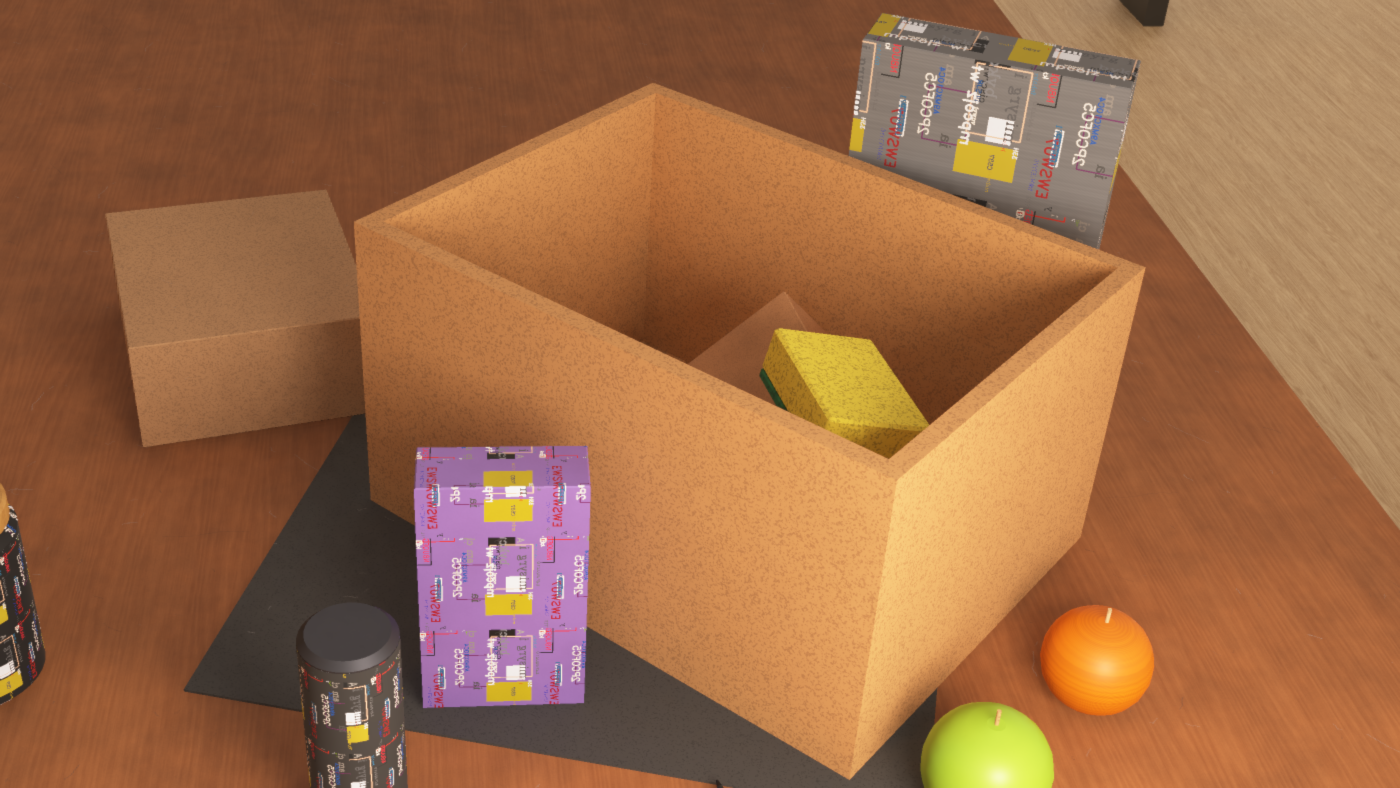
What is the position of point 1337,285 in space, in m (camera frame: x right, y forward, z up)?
(1.198, 3.163, 0.204)

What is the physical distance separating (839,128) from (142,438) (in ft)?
2.68

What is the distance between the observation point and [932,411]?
3.961 feet

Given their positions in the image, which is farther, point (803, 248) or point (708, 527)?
point (803, 248)

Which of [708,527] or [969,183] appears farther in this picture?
[969,183]

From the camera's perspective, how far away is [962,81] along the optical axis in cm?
113.0

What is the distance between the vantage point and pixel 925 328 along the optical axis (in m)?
1.18

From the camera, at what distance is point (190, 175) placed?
156.1 cm

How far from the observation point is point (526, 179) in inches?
45.53

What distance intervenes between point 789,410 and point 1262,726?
358 mm

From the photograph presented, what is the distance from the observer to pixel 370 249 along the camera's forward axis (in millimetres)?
1054

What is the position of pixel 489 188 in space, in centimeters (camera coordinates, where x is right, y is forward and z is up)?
(-14.1, 112.8, 13.8)

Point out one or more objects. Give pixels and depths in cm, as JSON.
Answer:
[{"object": "box", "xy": [502, 574], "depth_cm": 96.0}]

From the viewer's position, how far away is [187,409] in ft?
3.95

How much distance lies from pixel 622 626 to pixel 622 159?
0.37m

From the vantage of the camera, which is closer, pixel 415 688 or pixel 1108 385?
pixel 415 688

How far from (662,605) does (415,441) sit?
211 millimetres

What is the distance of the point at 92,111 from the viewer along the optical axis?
1659 mm
